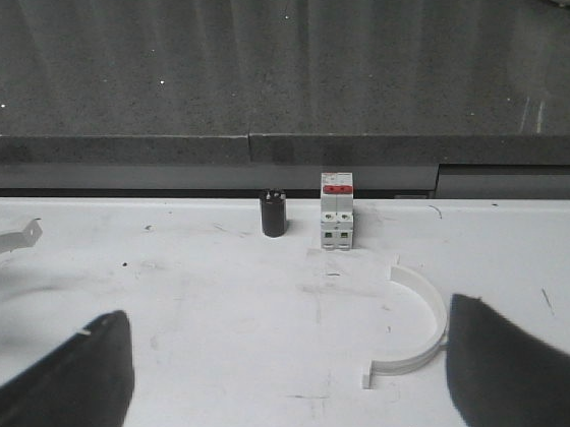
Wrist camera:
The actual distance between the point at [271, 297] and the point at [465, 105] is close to 33.5 cm.
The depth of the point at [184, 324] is 49.3 cm.
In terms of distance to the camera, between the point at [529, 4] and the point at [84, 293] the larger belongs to the point at [529, 4].
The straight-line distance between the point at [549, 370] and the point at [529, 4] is 100.2 cm.
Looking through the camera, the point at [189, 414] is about 41.9 cm away.
